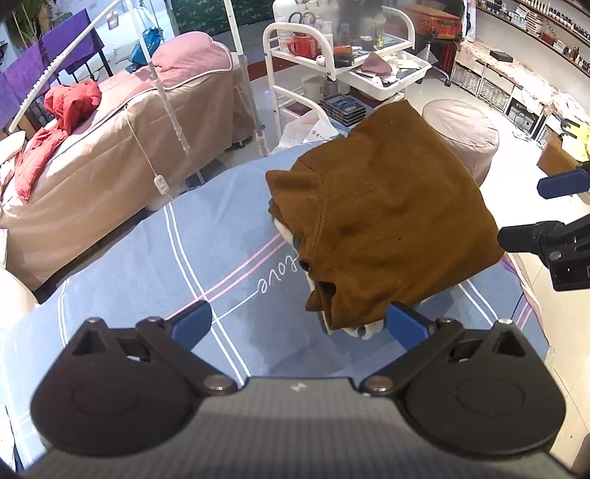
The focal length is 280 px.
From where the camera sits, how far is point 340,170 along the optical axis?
335 millimetres

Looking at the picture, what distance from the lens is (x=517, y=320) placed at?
12.30 inches

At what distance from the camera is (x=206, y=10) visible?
2005 mm

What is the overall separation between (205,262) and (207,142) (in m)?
0.869

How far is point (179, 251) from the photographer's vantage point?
1.471 feet

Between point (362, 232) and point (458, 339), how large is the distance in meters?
0.205

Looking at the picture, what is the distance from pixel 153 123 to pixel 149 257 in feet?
2.236

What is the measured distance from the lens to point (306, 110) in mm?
1000

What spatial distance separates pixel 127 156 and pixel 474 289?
3.716 ft

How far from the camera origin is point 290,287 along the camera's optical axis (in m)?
0.395

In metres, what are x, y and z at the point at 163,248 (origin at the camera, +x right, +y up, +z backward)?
(-0.236, -0.016, -0.456)

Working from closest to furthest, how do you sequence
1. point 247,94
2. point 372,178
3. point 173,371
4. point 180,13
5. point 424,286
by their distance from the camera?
point 173,371, point 424,286, point 372,178, point 247,94, point 180,13

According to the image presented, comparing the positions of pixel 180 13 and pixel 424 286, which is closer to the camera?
pixel 424 286

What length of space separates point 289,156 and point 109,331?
0.456 meters

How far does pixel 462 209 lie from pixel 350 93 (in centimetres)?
89.1

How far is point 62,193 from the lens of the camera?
0.780 m

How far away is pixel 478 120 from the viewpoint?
0.717 metres

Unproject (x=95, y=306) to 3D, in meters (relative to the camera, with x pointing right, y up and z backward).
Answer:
(-0.370, -0.124, -0.406)

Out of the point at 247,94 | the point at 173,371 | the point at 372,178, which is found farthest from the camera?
the point at 247,94

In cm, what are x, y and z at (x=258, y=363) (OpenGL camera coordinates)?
(-5.2, -17.0, -35.2)

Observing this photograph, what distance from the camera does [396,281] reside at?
249 millimetres

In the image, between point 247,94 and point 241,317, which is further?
point 247,94
